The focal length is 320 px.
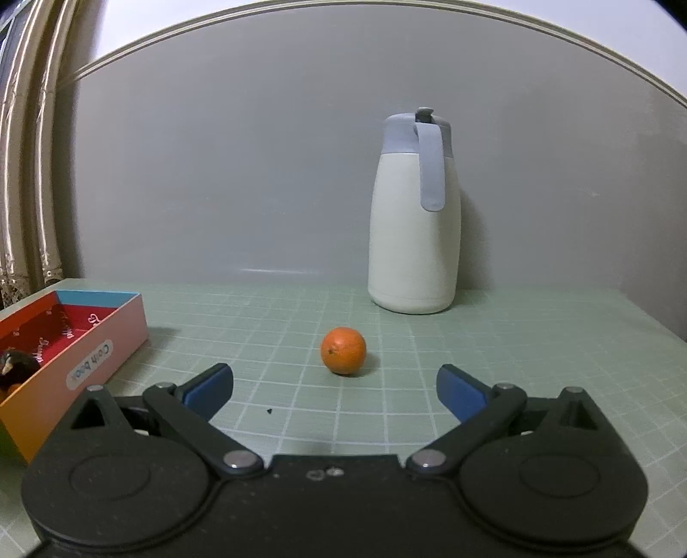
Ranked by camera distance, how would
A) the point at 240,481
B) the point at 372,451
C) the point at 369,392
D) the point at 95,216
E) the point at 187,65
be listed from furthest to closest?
the point at 95,216 > the point at 187,65 > the point at 369,392 > the point at 372,451 > the point at 240,481

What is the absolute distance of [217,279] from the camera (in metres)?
0.585

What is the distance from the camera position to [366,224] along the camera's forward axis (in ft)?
1.722

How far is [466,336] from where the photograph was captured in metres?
0.360

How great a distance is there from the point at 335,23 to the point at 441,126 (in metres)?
0.307

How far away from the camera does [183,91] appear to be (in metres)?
0.482

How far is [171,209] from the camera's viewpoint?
0.555 m

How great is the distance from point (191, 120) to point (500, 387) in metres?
0.635

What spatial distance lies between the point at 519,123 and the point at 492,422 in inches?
22.29

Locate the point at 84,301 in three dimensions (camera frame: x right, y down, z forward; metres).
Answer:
(-0.330, 0.012, 0.324)

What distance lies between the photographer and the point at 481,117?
44.2cm

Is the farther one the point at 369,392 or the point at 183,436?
the point at 369,392

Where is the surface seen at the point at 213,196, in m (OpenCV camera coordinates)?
(-0.225, -0.176, 0.539)

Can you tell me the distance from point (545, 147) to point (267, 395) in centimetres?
58.4

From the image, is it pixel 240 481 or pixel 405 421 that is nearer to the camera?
pixel 240 481

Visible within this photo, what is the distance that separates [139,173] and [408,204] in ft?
1.779

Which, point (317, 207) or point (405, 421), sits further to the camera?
point (317, 207)

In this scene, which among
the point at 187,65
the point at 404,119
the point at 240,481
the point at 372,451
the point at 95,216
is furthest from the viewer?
the point at 95,216

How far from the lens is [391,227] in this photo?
0.395m

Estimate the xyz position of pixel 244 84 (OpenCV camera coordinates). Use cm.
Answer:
(-16.5, -37.4, 47.1)

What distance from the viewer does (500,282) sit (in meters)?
0.523

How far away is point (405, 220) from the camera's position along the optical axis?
38.3 cm

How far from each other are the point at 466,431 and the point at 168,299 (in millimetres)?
505
